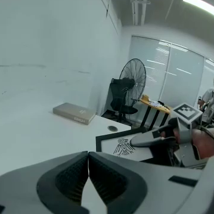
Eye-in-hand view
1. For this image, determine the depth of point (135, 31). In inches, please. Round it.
About 85in.
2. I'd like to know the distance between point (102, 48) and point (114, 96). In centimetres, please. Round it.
About 118cm apart.
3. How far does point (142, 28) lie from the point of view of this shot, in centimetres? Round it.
Around 210cm.
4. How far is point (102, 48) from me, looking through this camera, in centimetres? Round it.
About 130cm.
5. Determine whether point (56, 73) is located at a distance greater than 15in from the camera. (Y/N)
Y
